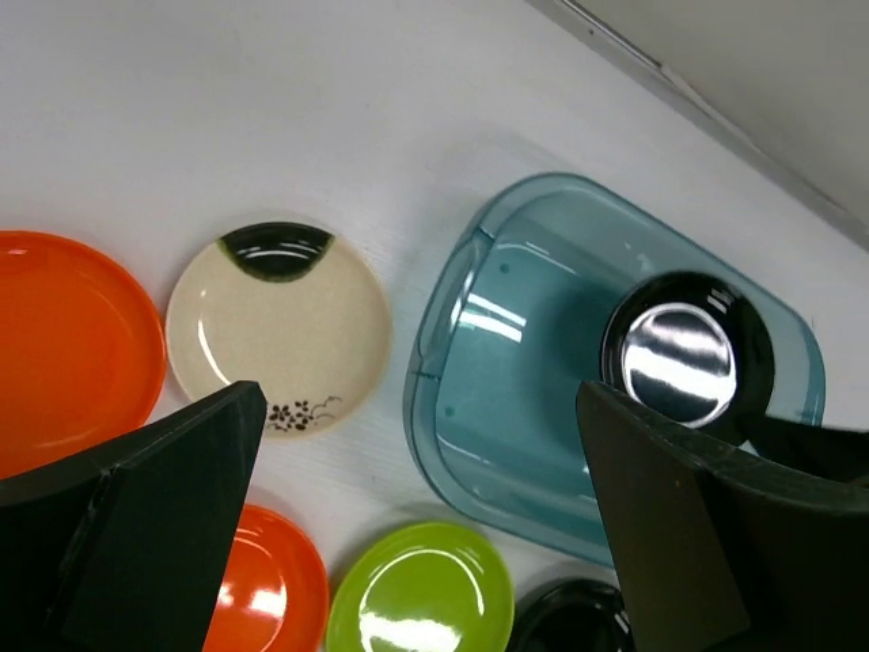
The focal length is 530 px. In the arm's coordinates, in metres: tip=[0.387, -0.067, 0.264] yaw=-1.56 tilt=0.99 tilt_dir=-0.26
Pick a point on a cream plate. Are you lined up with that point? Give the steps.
Cream plate: at (279, 306)
Where the gripper would land, going straight down: (302, 371)
Gap right in the picture ≈ -0.017 m
Gap up in the picture ≈ 0.046 m
Picture right, in the arm's axes = (cos(yaw), sin(yaw)) = (cos(-1.56), sin(-1.56)) = (0.011, -1.000)
Picture up, in the arm's axes = (-sin(yaw), cos(yaw)) = (1.000, 0.011)
Move = gap right × picture right + gap up × picture up = -0.017 × (0.011, -1.000) + 0.046 × (1.000, 0.011) = (0.046, 0.018) m
Target = tip + move = (0.387, -0.067) + (0.046, 0.018) = (0.433, -0.049) m
Length of the move = √(0.046² + 0.018²) = 0.049 m
Lined up (within 0.02 m)? 0.049 ≥ 0.02, so no
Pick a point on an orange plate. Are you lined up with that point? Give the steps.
Orange plate: at (83, 366)
Where the gripper would land, going straight down: (302, 371)
Gap right in the picture ≈ -0.135 m
Gap up in the picture ≈ 0.006 m
Picture right, in the arm's axes = (cos(yaw), sin(yaw)) = (cos(-1.56), sin(-1.56)) = (0.011, -1.000)
Picture up, in the arm's axes = (-sin(yaw), cos(yaw)) = (1.000, 0.011)
Move = gap right × picture right + gap up × picture up = -0.135 × (0.011, -1.000) + 0.006 × (1.000, 0.011) = (0.005, 0.135) m
Target = tip + move = (0.387, -0.067) + (0.005, 0.135) = (0.392, 0.068) m
Length of the move = √(0.005² + 0.135²) = 0.135 m
Lined up (within 0.02 m)? 0.135 ≥ 0.02, so no
